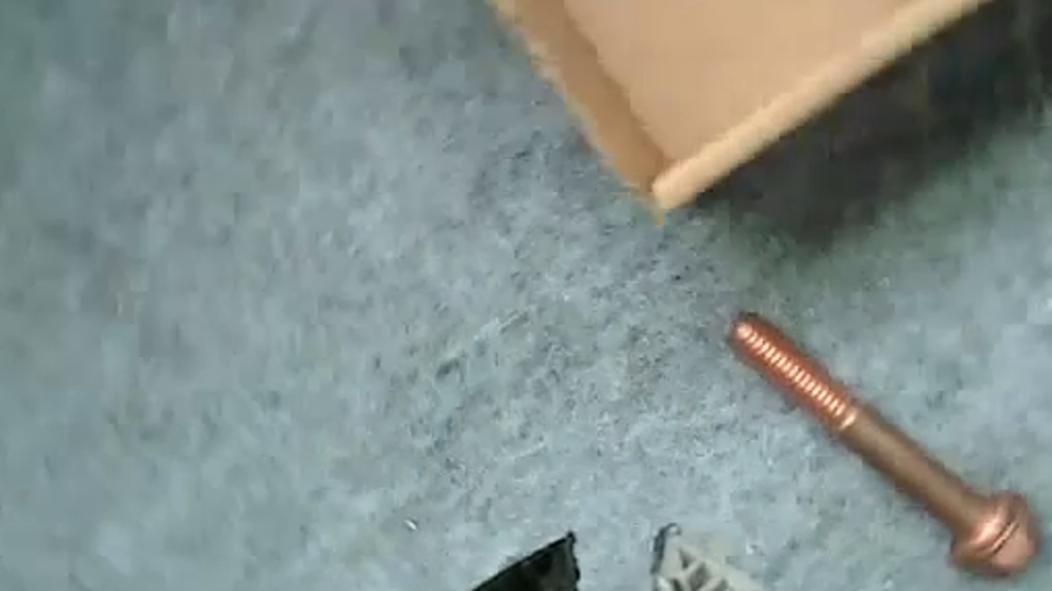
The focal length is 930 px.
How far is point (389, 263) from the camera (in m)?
0.20
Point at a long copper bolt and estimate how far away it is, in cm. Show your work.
Location: (879, 447)
Edge pixels: (746, 362), (1032, 559)
Span in the image = √((1032 - 746)² + (559 - 362)²) = 347 px
Actual span ≈ 7.2 cm
Depth = focal length × actual span / span in the image = 930 × 7.2 / 347 = 19.3 cm
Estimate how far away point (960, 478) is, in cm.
19.6
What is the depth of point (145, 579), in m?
0.23
